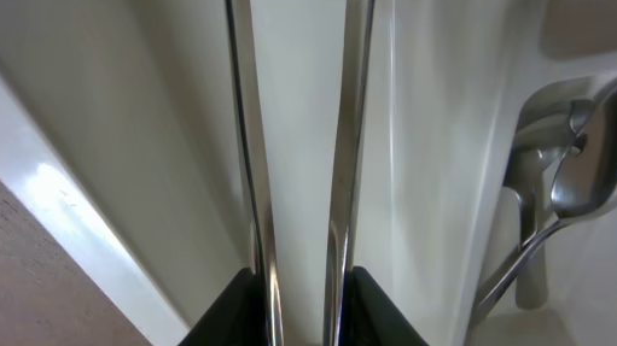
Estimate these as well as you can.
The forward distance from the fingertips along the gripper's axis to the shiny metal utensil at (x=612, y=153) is 0.069 metres.
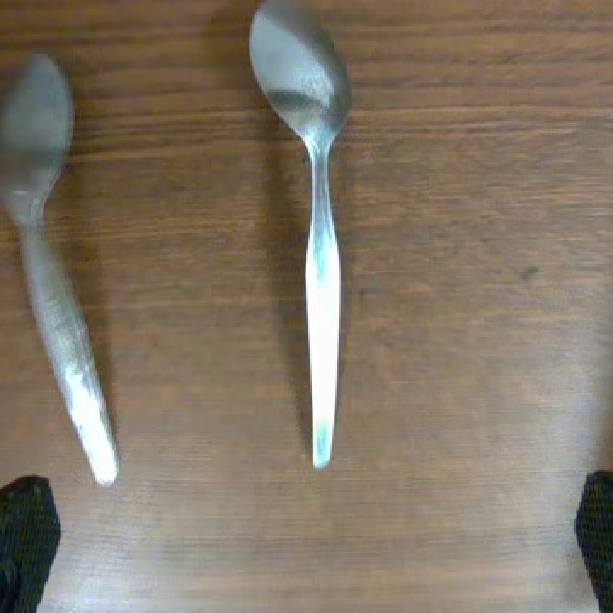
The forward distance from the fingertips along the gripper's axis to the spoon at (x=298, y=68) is 0.095 metres.
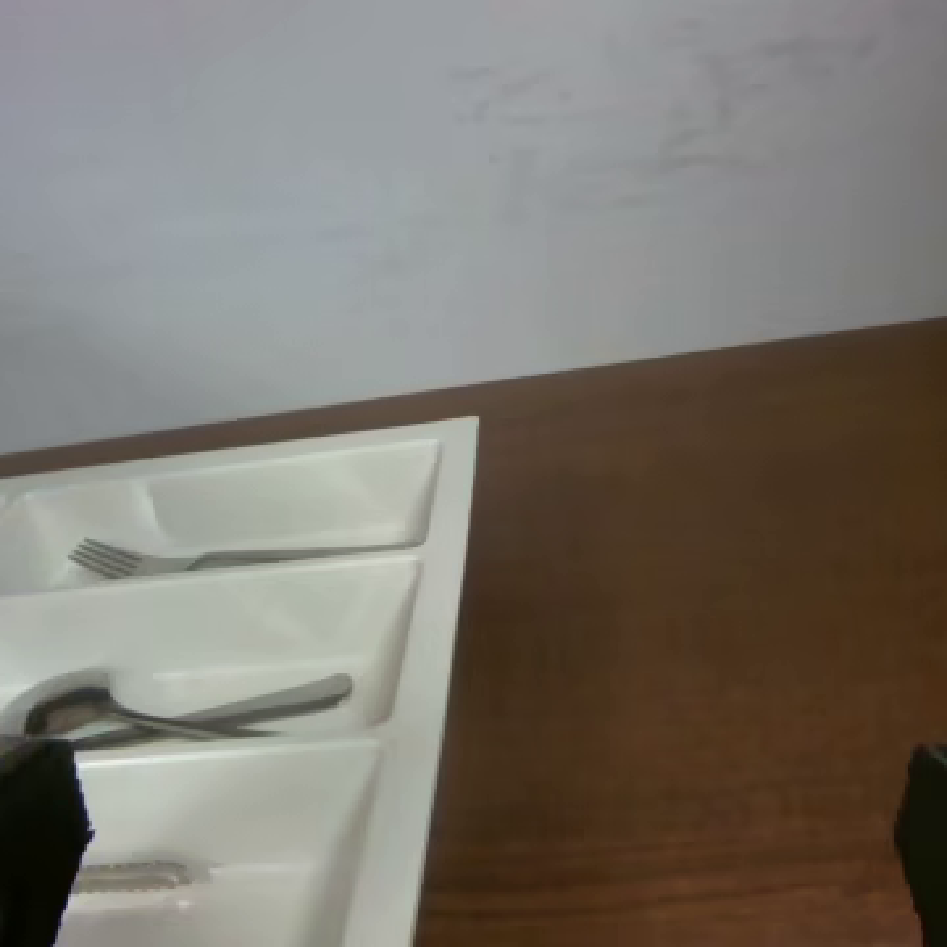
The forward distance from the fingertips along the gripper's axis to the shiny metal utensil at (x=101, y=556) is 0.347 metres.
